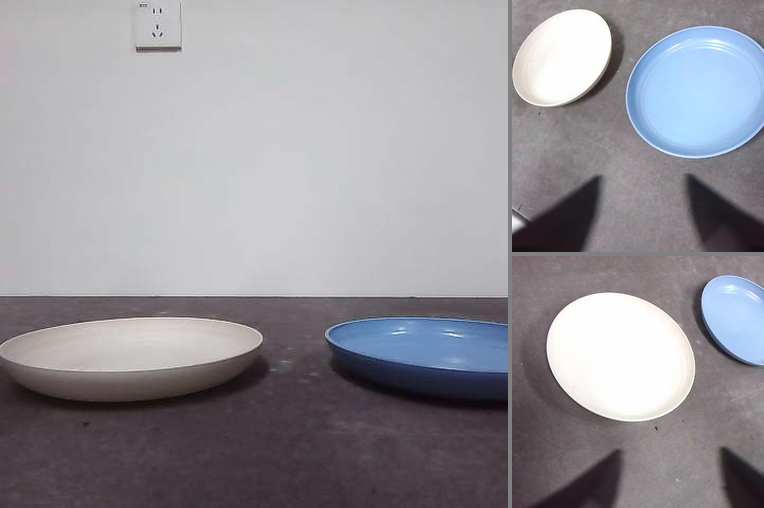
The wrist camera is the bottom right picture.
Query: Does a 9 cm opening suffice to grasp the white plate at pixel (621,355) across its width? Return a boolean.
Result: False
